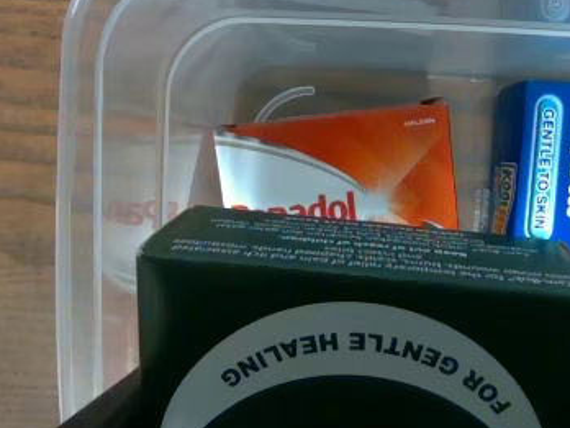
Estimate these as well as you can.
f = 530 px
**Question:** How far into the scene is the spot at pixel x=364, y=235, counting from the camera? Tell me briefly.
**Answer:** Measured from the camera, the spot at pixel x=364, y=235 is 8.3 cm away.

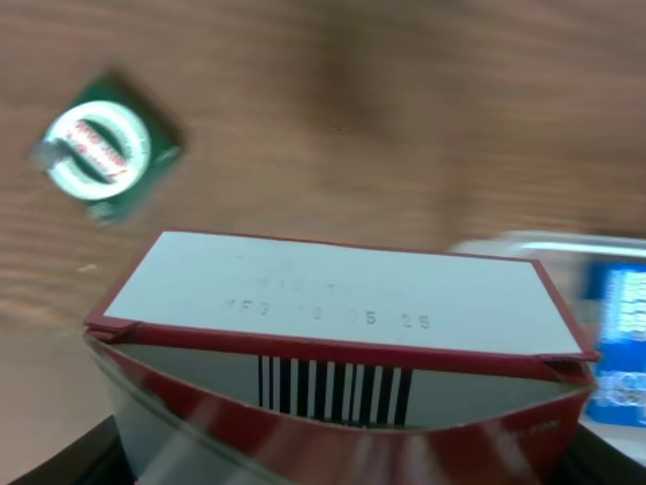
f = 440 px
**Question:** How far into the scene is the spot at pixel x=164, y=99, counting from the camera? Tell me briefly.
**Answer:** Measured from the camera, the spot at pixel x=164, y=99 is 28.2 cm away.

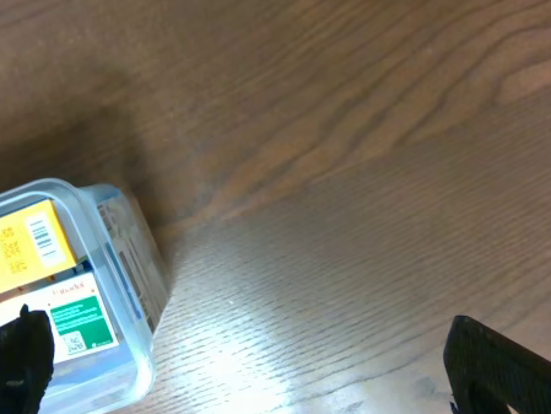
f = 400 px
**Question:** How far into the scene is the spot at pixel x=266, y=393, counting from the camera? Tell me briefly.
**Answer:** Measured from the camera, the spot at pixel x=266, y=393 is 32.5 cm away.

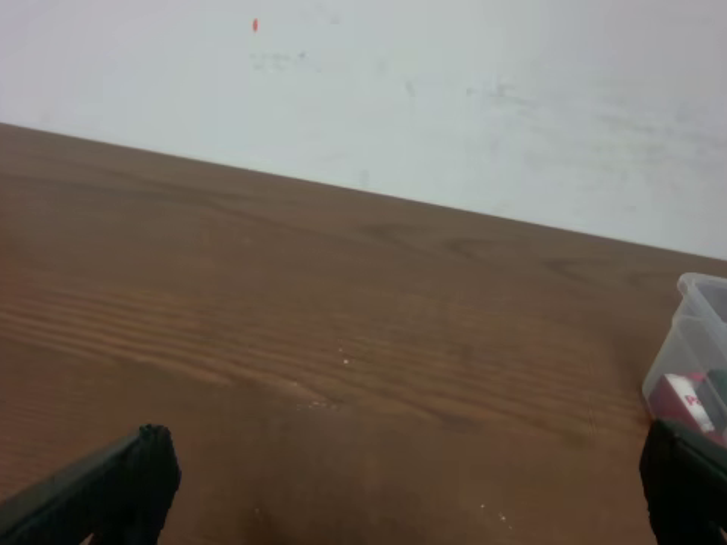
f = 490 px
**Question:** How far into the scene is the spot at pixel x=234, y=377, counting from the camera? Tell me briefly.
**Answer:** Measured from the camera, the spot at pixel x=234, y=377 is 33.0 cm away.

